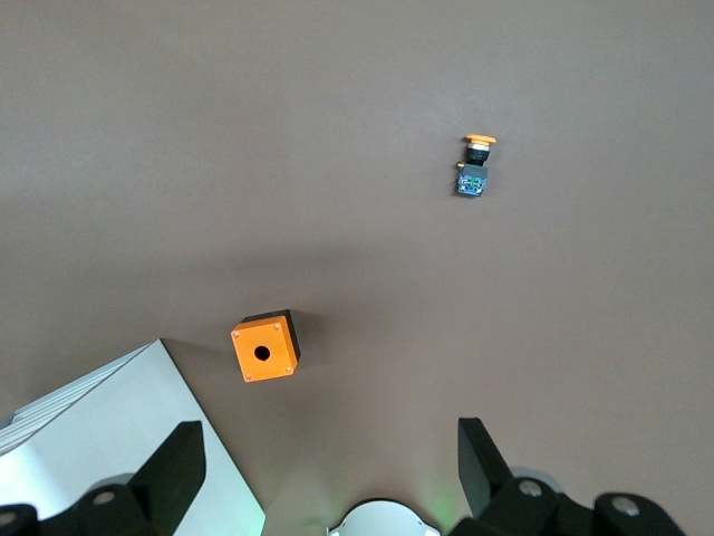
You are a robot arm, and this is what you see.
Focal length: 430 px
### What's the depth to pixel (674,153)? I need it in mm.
568 mm

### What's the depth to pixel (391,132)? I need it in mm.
582 mm

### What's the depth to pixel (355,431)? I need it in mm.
687 mm

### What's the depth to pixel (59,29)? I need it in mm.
574 mm

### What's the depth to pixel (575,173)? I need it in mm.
581 mm

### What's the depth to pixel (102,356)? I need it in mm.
678 mm

